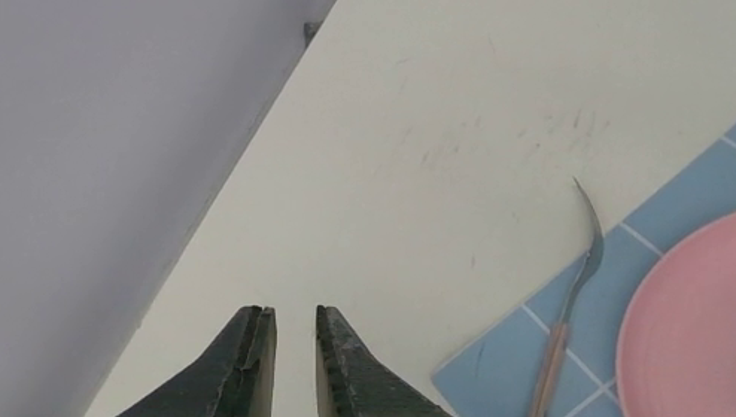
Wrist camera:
### between the surface at (67, 393) and the surface at (553, 352) which is further from camera
the surface at (67, 393)

### depth of the surface at (316, 286)
Roughly is fine.
52 cm

### Check whether the distance from the camera to the surface at (659, 88) is below 70 cm. Write 1 for yes and 0 for no.
1

### Which is the closer of the two, the surface at (568, 207) or the surface at (79, 401)?
the surface at (568, 207)

